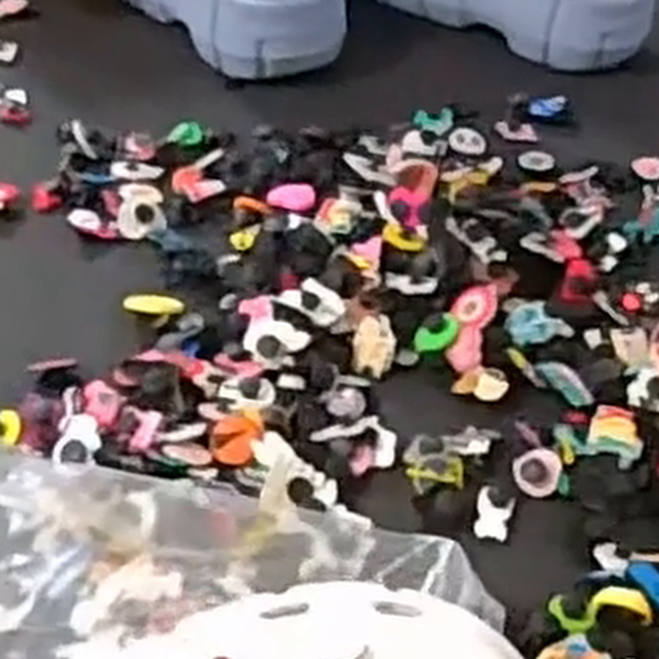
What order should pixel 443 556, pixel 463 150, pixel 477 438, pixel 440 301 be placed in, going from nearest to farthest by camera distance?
1. pixel 443 556
2. pixel 477 438
3. pixel 440 301
4. pixel 463 150

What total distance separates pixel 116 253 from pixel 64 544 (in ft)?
0.740

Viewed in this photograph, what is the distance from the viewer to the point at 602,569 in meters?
0.508

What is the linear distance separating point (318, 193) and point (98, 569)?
0.305 metres

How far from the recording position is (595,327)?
2.137 ft

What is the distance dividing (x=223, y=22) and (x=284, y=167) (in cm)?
14.1

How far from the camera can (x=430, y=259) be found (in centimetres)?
66.6

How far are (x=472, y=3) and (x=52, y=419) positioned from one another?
484 mm

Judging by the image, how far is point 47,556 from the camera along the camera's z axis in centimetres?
52.0

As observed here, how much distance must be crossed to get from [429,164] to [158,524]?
0.303 metres

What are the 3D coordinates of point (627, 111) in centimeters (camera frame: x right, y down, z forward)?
(21.3, -15.6, 86.3)

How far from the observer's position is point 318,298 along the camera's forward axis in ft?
2.107

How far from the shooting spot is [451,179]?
723mm

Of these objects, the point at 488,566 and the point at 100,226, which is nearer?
the point at 488,566

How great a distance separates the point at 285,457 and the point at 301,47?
1.252 feet

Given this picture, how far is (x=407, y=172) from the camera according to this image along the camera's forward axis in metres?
0.732

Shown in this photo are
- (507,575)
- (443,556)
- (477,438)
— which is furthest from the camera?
(477,438)

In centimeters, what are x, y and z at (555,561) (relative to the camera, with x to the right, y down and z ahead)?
(9.9, 10.1, 53.1)

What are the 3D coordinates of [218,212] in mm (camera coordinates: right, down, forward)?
(-64, -69, 735)

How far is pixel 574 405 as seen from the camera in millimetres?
605

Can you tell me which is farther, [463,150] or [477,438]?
[463,150]

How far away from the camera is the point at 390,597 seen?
0.408 meters
